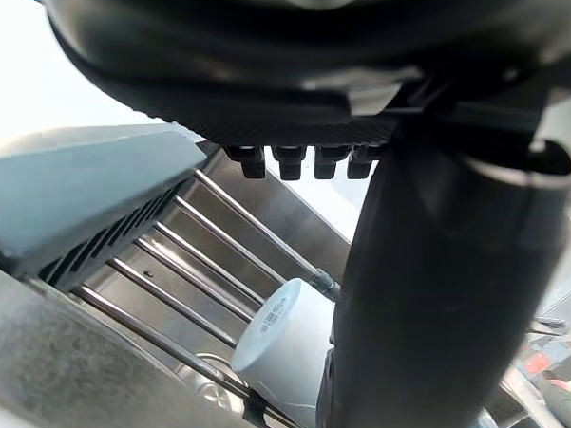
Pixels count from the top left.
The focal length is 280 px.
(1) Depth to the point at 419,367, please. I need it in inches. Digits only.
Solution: 2.3
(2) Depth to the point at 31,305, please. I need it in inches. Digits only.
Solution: 3.2
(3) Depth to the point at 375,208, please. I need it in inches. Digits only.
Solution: 2.4
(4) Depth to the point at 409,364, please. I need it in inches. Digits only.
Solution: 2.3
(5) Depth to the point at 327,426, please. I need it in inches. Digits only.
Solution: 3.5
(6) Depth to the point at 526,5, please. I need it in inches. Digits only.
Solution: 1.5
